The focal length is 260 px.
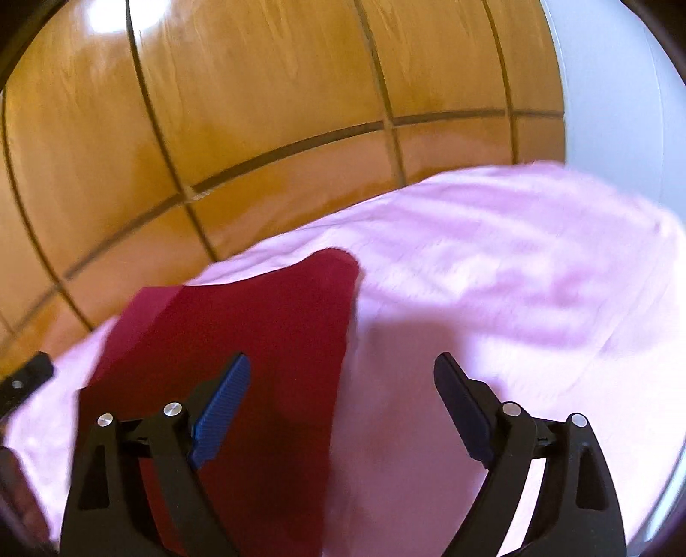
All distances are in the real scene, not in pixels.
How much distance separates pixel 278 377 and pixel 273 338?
0.04 m

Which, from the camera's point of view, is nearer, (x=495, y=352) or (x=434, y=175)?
(x=495, y=352)

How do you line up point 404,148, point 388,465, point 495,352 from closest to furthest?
point 388,465
point 495,352
point 404,148

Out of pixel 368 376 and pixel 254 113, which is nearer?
pixel 368 376

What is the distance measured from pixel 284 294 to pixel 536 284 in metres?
0.25

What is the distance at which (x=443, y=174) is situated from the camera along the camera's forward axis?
51.0cm

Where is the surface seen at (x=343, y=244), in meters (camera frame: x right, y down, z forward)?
(0.003, -0.055, 0.366)

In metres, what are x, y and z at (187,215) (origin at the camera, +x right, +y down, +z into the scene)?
(-0.280, -0.125, 0.418)

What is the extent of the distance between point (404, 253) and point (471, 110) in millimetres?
462

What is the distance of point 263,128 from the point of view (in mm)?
386

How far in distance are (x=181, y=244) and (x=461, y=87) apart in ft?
2.25

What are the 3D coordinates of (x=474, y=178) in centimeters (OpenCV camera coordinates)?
(27.6, -21.8, 46.9)

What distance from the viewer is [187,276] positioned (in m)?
0.48

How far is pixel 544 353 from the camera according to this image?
158 mm

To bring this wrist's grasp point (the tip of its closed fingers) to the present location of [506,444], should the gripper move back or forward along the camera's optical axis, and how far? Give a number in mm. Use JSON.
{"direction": "back", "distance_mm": 76}

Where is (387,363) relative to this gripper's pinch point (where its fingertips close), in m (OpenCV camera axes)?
(0.035, 0.025, 0.067)

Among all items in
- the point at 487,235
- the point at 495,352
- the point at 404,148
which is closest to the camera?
the point at 495,352

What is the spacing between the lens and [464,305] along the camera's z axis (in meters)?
0.23

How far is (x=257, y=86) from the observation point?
13.34 inches

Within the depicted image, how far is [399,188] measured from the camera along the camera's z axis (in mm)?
533

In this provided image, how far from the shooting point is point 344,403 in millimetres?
182

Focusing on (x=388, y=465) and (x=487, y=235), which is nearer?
(x=388, y=465)

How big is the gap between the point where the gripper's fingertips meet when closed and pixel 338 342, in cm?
5.8

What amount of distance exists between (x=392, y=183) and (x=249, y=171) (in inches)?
11.31

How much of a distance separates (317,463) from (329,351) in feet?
0.26

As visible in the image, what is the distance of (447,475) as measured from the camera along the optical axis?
119mm

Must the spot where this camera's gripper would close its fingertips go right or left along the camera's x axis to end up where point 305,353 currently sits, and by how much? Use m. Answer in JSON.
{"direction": "left", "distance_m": 0.025}
